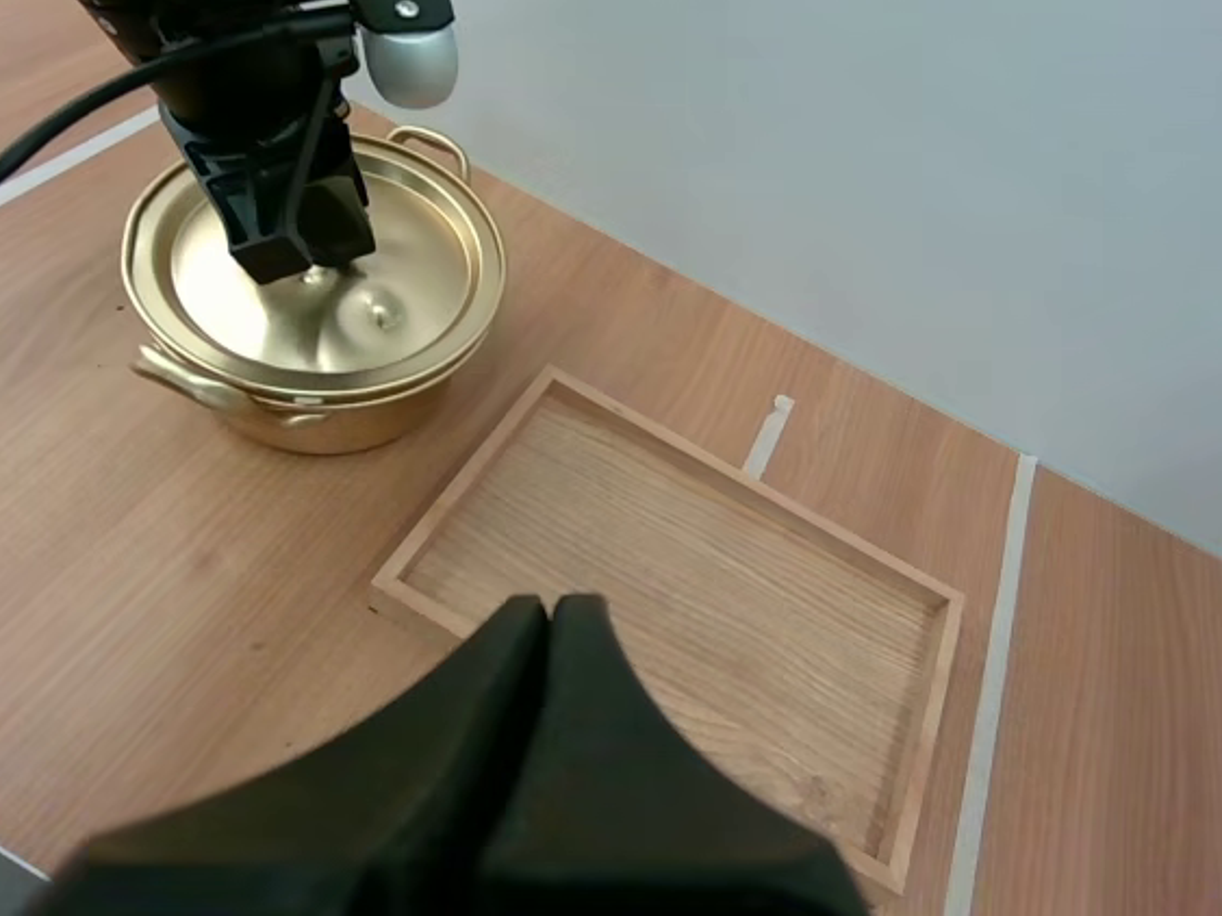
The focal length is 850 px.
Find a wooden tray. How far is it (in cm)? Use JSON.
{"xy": [791, 645], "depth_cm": 42.1}
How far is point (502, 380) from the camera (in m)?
0.486
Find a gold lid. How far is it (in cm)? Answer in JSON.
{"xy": [376, 328], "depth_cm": 39.2}
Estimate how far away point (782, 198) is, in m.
0.510
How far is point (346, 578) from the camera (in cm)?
39.0
